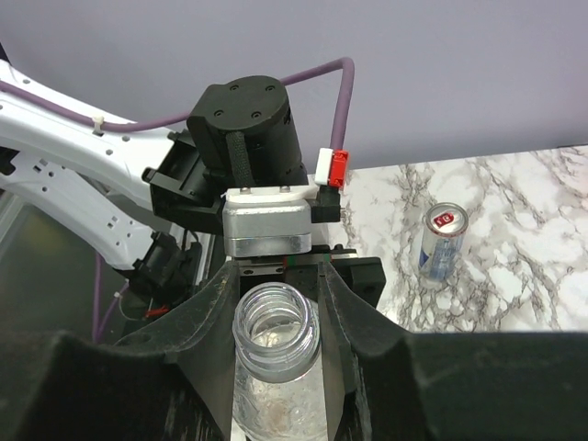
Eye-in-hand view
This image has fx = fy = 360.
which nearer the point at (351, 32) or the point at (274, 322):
The point at (274, 322).
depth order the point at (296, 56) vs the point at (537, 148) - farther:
The point at (537, 148).
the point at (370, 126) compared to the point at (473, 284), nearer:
The point at (473, 284).
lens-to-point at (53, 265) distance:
726 mm.
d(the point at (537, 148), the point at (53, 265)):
1008 mm.
